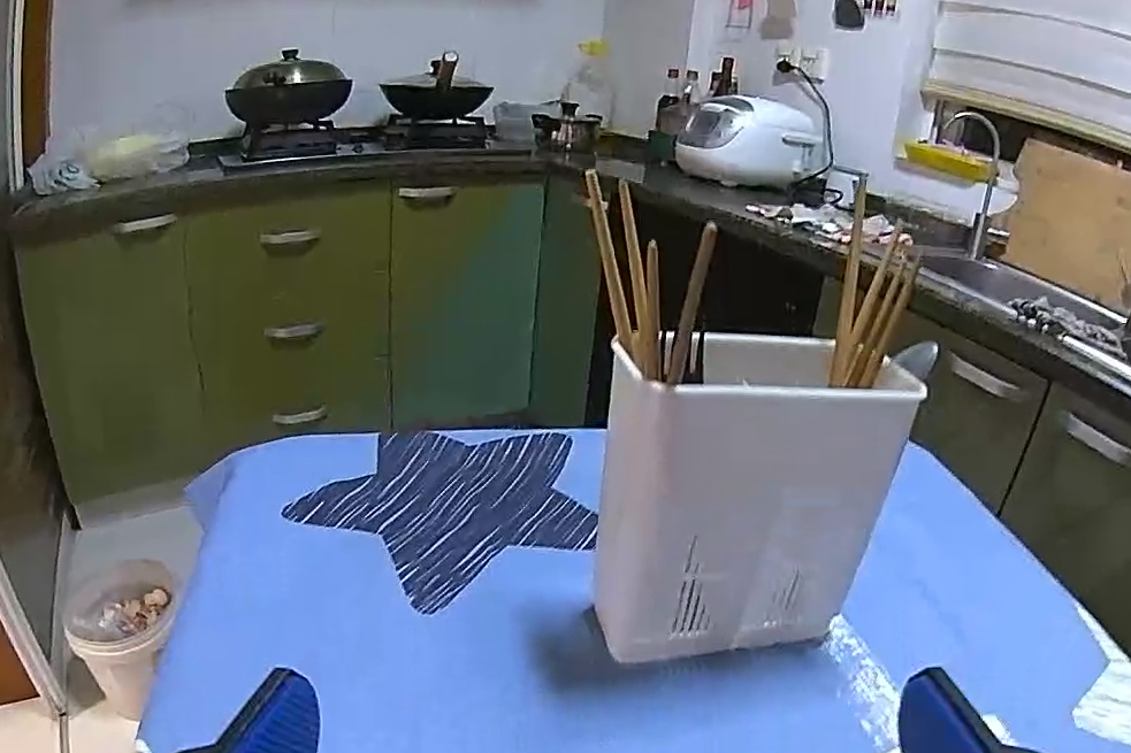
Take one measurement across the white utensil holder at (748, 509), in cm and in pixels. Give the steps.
Physical span: about 16.7 cm
Edge pixels: (747, 648), (771, 335)
Span in the image = sqrt((771 - 747)^2 + (648 - 335)^2) = 314 px
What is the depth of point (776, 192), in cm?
146.9
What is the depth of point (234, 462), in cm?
48.8
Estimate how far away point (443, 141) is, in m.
1.609
